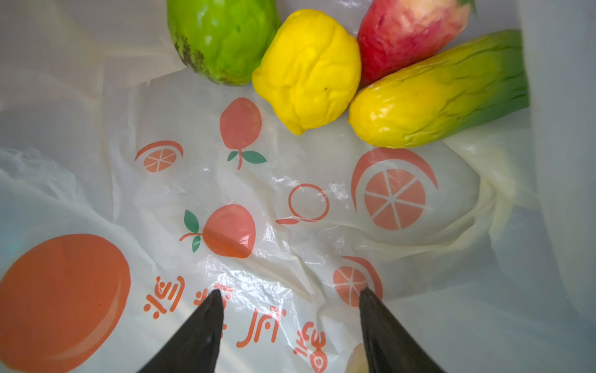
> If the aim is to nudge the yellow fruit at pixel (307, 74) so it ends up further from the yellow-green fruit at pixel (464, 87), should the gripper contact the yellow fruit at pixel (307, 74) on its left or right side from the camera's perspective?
right
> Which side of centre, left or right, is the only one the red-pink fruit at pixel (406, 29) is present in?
right
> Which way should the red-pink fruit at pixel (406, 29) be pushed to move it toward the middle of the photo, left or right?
left
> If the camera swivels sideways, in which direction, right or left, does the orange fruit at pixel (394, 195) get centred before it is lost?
right
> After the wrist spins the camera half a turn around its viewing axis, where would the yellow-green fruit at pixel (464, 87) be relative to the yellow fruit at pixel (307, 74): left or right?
left
